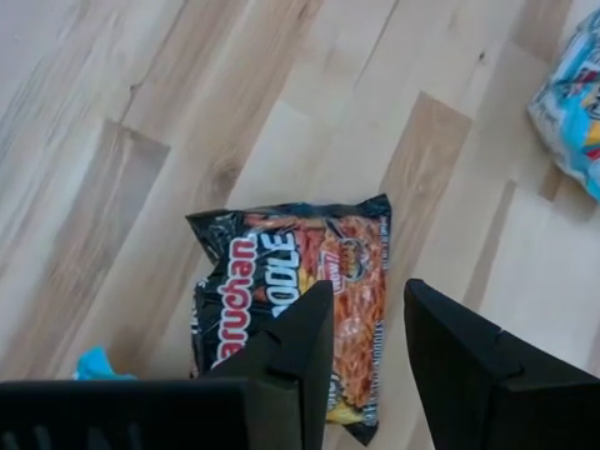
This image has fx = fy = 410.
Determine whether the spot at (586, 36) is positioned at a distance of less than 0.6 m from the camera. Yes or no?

Yes

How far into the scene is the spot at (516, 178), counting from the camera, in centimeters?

29.6 cm

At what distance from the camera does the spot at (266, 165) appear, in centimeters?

26.3 cm

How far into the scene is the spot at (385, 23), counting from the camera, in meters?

0.284 m

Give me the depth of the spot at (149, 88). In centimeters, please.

25.3 cm

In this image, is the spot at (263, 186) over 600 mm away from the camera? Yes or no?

No

